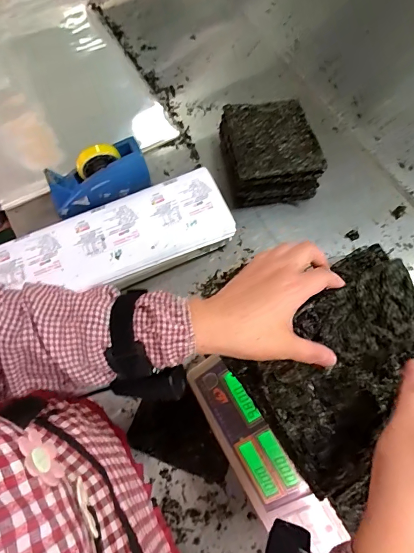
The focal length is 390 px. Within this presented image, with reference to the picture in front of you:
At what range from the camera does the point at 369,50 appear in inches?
41.04

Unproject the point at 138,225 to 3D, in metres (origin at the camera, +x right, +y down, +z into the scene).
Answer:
(-0.134, -0.100, 0.769)

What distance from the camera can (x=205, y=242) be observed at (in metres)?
0.766

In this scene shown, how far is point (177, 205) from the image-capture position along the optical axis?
78.8cm

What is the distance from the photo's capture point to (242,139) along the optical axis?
81.1cm

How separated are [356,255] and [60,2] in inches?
49.09

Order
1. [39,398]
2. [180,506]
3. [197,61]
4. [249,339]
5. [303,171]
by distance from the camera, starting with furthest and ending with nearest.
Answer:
1. [197,61]
2. [303,171]
3. [180,506]
4. [39,398]
5. [249,339]

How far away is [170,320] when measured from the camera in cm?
33.1

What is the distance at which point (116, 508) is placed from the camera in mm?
373

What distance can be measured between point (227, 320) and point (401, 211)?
26.50 inches

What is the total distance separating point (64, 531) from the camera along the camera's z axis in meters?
0.247

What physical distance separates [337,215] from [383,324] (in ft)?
1.596

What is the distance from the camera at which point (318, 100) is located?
98.5 cm

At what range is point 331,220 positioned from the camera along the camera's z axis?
0.825 meters

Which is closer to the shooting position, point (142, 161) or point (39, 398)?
point (39, 398)

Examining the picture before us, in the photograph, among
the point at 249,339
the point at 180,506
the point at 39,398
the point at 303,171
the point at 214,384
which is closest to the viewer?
the point at 249,339

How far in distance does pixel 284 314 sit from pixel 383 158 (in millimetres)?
727

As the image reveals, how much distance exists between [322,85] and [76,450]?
0.998m

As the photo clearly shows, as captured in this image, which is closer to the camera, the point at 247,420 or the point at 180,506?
the point at 247,420

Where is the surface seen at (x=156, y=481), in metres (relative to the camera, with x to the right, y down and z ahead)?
(-0.083, 0.338, 0.648)

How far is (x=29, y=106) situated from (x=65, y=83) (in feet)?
0.434

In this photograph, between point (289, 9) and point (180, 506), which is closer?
point (180, 506)

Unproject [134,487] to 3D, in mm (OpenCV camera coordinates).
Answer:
(-83, 243, 451)
